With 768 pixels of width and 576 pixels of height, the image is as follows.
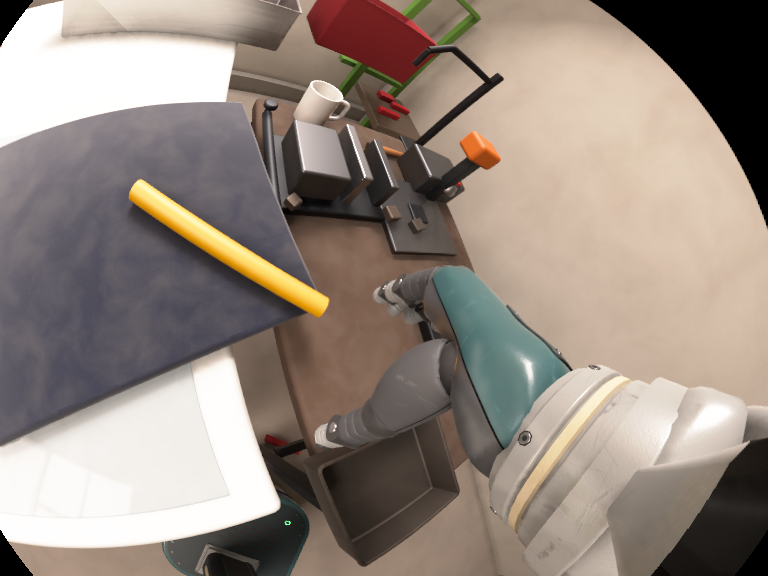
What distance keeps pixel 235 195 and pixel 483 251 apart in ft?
3.993

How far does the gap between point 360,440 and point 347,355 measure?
0.271 m

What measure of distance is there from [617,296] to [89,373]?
1390mm

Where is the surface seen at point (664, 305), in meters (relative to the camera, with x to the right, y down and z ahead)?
(1.092, 0.068, 0.661)

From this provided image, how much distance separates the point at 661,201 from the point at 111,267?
1.460 meters

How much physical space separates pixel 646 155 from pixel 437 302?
4.187 ft

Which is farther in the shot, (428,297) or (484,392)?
(428,297)

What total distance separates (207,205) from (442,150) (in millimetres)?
1452

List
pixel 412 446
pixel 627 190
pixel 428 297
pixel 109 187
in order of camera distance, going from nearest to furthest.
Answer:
pixel 428 297
pixel 109 187
pixel 412 446
pixel 627 190

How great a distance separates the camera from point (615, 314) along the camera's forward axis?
0.831 meters

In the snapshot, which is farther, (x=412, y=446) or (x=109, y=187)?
(x=412, y=446)

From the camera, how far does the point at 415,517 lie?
30.3cm

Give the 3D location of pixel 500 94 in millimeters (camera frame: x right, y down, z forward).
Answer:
(610, -1013, 1090)

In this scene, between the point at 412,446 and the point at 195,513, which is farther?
the point at 412,446

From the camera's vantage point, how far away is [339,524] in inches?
8.90

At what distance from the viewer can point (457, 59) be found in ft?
4.025

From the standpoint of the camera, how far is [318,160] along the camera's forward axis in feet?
1.261

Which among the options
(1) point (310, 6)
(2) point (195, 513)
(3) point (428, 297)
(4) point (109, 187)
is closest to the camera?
(3) point (428, 297)

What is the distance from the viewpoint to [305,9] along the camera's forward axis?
3.078 feet

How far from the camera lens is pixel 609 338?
850 mm

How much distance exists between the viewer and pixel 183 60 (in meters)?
0.299

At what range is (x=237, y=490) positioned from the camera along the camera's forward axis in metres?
0.192

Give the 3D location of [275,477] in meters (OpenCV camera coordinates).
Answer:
(-0.400, 0.698, 0.783)
